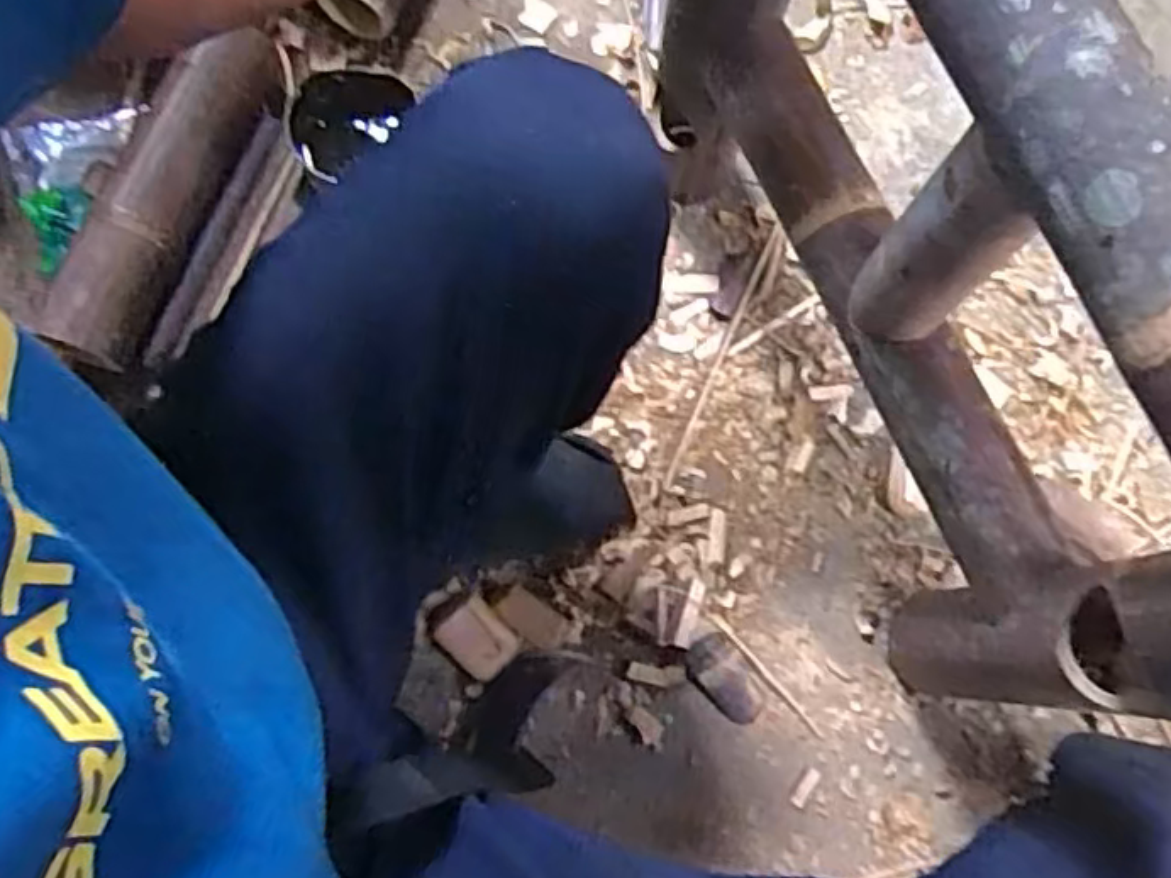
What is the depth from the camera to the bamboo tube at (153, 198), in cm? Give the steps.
Opposite edges: (251, 27), (83, 358)
Physical span parallel to the image plane ≈ 29.7 cm
Span in the image = √((251 - 83)² + (358 - 27)²) = 371 px
Focal length ≈ 960 px
Distance from the camera = focal length · physical span / span in the image = 960 · 29.7 / 371 = 76.9 cm
